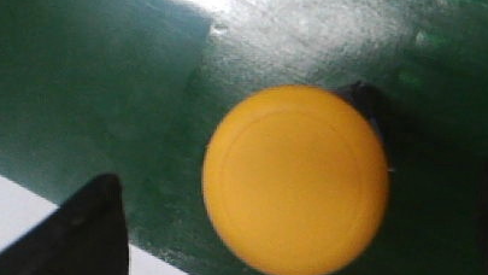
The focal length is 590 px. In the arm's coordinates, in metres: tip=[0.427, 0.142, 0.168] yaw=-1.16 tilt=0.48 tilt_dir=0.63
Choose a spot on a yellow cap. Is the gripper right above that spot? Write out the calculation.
Yellow cap: pixel (295, 180)
Spot straight below the gripper: (310, 214)
Gap right in the image ≈ 0.000 m
Gap up in the image ≈ 0.009 m
Image right, in the arm's axes = (cos(yaw), sin(yaw)) = (cos(-1.16), sin(-1.16)) = (0.399, -0.917)
Image up, in the arm's axes = (-sin(yaw), cos(yaw)) = (0.917, 0.399)
Move = gap right × image right + gap up × image up = 0.000 × (0.399, -0.917) + 0.009 × (0.917, 0.399) = (0.008, 0.004) m
Target = tip + move = (0.427, 0.142) + (0.008, 0.004) = (0.435, 0.146) m
Distance to move = √(0.008² + 0.004²) = 0.009 m
Lined up (within 0.02 m)? 0.009 < 0.02, so yes
